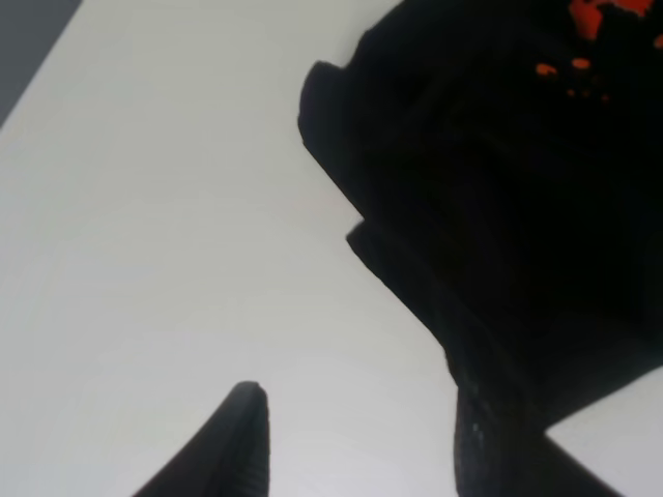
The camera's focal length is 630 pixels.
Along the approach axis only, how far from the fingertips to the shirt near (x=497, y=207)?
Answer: around 14.8 cm
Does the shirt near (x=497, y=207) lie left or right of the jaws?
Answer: right
